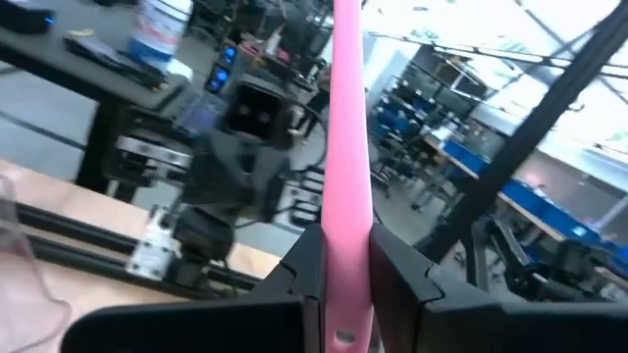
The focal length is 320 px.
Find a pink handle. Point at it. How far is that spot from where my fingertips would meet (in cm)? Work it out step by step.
Where the fingertips would meet: at (346, 235), depth ≈ 11.0 cm
Pink handle: at (349, 147), depth ≈ 10.5 cm
Forward = object depth − fingertip depth = 10.5 − 11.0 = -0.5 cm
Right of the fingertips ≈ 0.1 cm
Down from the fingertips ≈ -3.0 cm
Distance = √(forward² + right² + down²) = √((-0.5)² + 0.1² + (-3.0)²) = 3.0 cm
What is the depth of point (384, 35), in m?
5.032
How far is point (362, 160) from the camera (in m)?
0.104
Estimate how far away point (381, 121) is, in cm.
539.2
